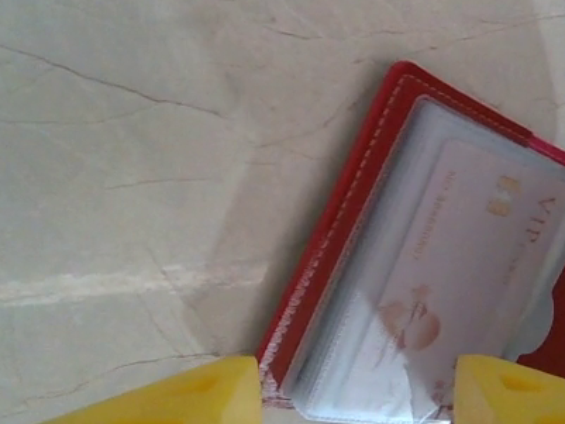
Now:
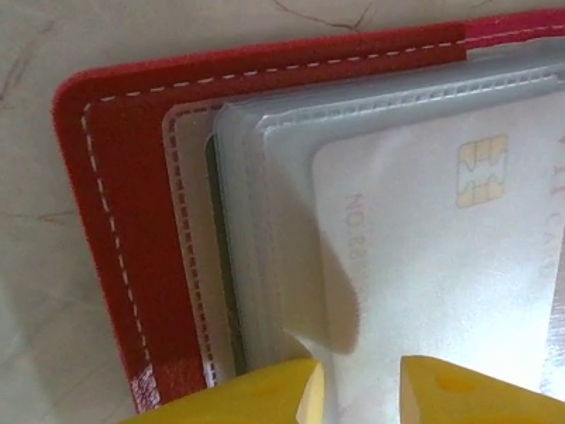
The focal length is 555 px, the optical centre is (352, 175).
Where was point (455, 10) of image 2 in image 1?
[539, 110]
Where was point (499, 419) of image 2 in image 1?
on the gripper
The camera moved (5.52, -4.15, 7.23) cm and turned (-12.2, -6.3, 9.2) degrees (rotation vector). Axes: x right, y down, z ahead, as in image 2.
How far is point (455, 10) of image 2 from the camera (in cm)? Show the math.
In image 1: (539, 110)
Lens distortion: small
Corrected for the turn = (539, 110) rotated by (12.2, 6.3, -9.2) degrees = (598, -59)
Disparity in x = 598 - 455 = 143 px
Pixels from centre = 598 - 352 = 246 px
Depth = (focal length × move right - pixels from centre × move ahead) / disparity = (555 × 5.52 - 246 × 7.23) / 143 = (3063.6 - 1778.58) / 143 = 1285.02 / 143 = 9.0 cm
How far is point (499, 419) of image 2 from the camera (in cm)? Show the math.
In image 1: it moves with the camera, so can't triangulate
Depth ≈ 7.0 cm
